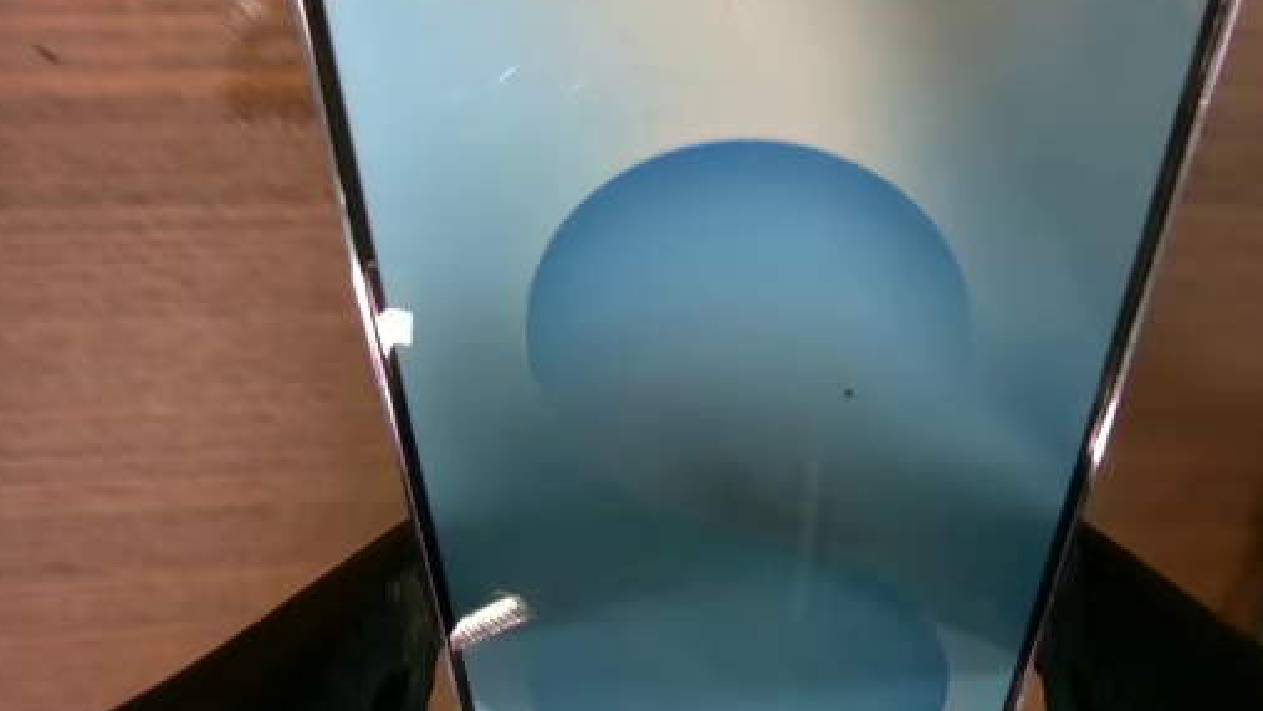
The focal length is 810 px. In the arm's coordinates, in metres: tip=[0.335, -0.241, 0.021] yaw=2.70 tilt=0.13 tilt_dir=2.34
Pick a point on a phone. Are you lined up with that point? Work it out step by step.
Phone: pixel (764, 83)
Going straight down, the gripper lands at: (732, 560)
Error right in the picture ≈ 0.001 m
Error up in the picture ≈ 0.058 m
Picture right, in the arm's axes = (cos(yaw), sin(yaw)) = (cos(2.70), sin(2.70)) = (-0.904, 0.427)
Picture up, in the arm's axes = (-sin(yaw), cos(yaw)) = (-0.427, -0.904)
Move = error right × picture right + error up × picture up = 0.001 × (-0.904, 0.427) + 0.058 × (-0.427, -0.904) = (-0.026, -0.052) m
Target = tip + move = (0.335, -0.241) + (-0.026, -0.052) = (0.309, -0.293) m
Distance to move = √((-0.026)² + (-0.052)²) = 0.058 m
Lined up (within 0.02 m)? 0.058 ≥ 0.02, so no
